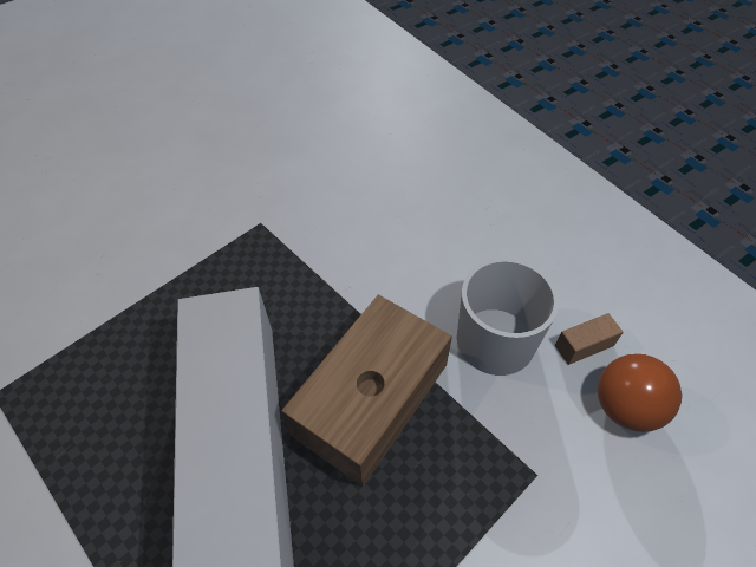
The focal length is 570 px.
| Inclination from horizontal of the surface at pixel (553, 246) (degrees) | 0 |
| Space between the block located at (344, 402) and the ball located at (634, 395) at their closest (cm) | 13.0 |
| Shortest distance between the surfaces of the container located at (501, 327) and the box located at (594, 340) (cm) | 1.7 |
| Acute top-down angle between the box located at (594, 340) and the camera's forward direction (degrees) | 68 |
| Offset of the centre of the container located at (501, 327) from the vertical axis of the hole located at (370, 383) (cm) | 13.9 |
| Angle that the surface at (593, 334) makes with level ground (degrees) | 1 |
